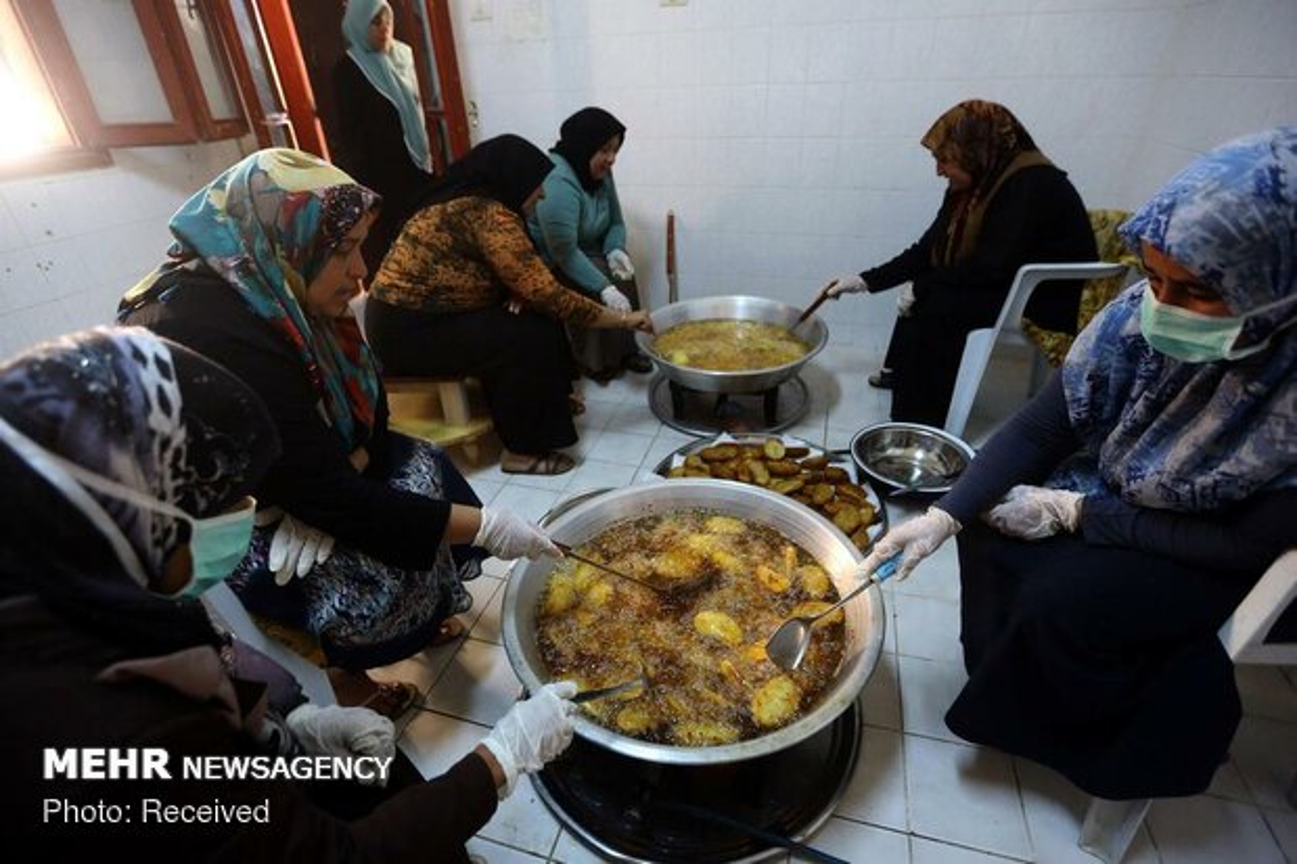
Q1. wondering how long the blue face mask @ [1195, 331] is
A. 6 cm
B. 4 cm
C. 15 cm
D. 9 cm
A1. C

Q2. Depth-wise, which is further back, the blue face mask @ [1195, 331] or the long-handled ladle @ [802, 624]?
A. the long-handled ladle
B. the blue face mask
A2. A

Q3. From this vantage point, how far off is the round metal tray with fried food @ [787, 478]?
A. 166 cm
B. 235 cm
C. 117 cm
D. 82 cm
A3. A

